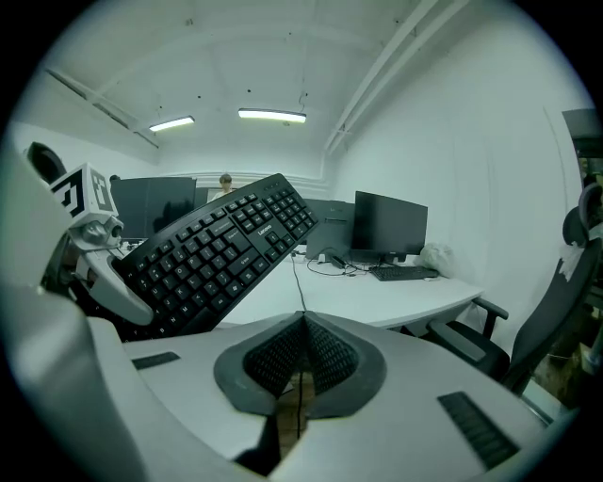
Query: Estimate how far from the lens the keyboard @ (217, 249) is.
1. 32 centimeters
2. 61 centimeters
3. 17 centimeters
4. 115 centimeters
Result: 3
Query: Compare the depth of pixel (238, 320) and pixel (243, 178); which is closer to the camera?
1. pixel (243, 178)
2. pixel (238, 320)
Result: 2
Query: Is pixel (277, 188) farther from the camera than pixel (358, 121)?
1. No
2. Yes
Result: 1
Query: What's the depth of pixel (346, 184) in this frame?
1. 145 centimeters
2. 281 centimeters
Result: 2
